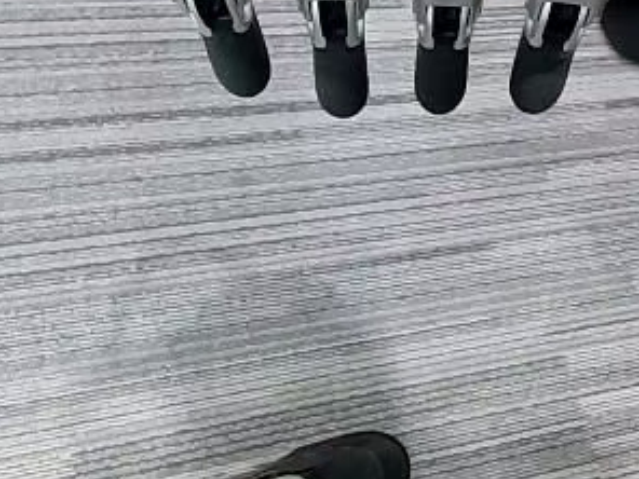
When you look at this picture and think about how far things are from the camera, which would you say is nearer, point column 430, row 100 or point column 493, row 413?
point column 430, row 100
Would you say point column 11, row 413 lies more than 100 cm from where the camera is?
No
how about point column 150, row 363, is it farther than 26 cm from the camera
Yes
